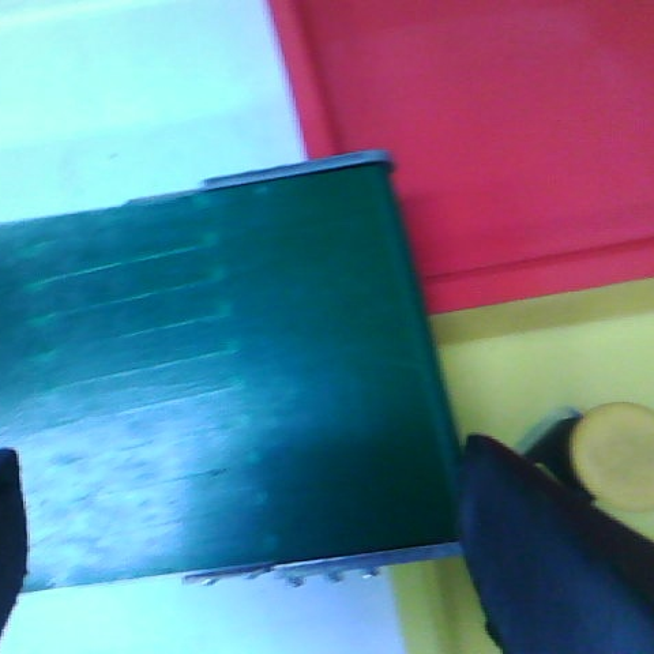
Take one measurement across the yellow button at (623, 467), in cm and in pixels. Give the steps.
Actual size ≈ 3.6 cm
Edges: (623, 403), (623, 508)
Size in pixels = 508 − 403 = 105 px
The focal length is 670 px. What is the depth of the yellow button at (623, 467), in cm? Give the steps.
Depth = focal length × actual size / size in pixels = 670 × 3.6 / 105 = 23.0 cm
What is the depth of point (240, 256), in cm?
26.7
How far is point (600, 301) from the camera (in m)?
0.310
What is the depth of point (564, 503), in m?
0.090
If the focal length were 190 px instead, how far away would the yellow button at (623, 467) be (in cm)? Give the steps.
Depth = focal length × actual size / size in pixels = 190 × 3.6 / 105 = 6.5 cm
